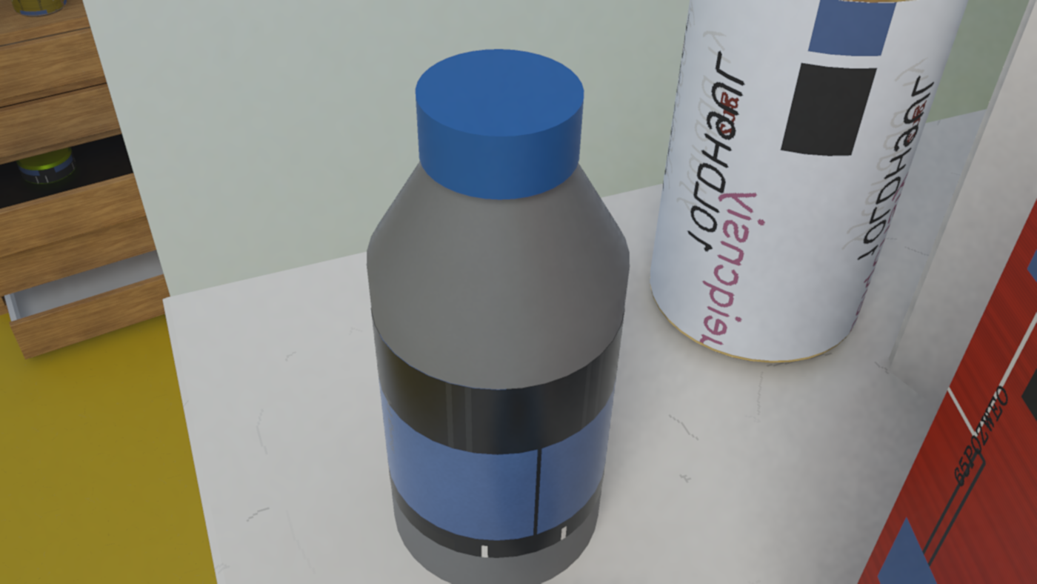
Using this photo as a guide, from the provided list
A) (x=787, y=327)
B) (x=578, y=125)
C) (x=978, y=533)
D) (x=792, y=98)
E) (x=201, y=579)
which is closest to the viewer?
(x=978, y=533)

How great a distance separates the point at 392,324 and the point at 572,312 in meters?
0.04

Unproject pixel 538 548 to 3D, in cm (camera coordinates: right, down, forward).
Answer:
(0.5, 5.9, 22.5)

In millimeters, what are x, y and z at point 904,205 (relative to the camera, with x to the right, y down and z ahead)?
(140, -31, 354)

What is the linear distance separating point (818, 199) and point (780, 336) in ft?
0.16

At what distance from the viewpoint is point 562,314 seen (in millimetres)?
179

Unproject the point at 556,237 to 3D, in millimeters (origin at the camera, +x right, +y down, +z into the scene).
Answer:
(7, -10, 177)

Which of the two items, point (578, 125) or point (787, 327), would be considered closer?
point (578, 125)

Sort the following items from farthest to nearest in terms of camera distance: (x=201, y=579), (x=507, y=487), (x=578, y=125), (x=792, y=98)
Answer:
(x=201, y=579), (x=792, y=98), (x=507, y=487), (x=578, y=125)

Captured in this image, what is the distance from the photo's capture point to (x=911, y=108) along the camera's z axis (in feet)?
0.78

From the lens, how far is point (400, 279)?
18.3cm

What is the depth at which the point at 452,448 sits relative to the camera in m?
0.20

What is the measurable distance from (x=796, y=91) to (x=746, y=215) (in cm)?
3.9

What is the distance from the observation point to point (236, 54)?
0.52 m

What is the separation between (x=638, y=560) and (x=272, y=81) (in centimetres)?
38.1

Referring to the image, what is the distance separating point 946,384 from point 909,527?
0.479 ft

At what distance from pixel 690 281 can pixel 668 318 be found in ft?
0.07

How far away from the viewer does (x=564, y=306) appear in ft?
0.59

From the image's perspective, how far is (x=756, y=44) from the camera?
8.95 inches

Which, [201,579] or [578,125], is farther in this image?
[201,579]

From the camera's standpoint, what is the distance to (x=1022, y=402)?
11.4 cm

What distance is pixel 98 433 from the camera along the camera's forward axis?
1.47 m
